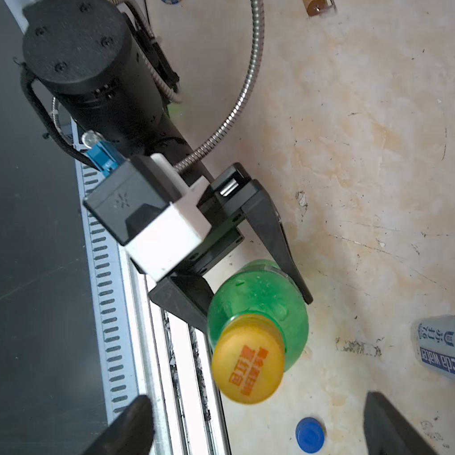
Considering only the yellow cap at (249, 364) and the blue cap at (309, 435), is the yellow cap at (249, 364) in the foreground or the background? The foreground
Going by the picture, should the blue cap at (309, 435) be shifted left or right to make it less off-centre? Left
